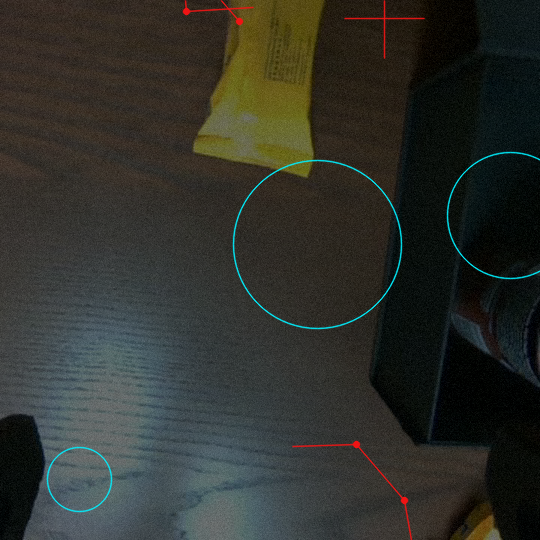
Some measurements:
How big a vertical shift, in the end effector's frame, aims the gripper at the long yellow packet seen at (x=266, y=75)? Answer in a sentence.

In the wrist camera image, the vertical offset of the long yellow packet seen at (x=266, y=75) from the gripper's pointing line is 5.2 centimetres up.

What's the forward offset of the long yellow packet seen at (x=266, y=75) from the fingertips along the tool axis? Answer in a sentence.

The fingertips would come level with the long yellow packet seen at (x=266, y=75) after a forward move of 19.9 centimetres.

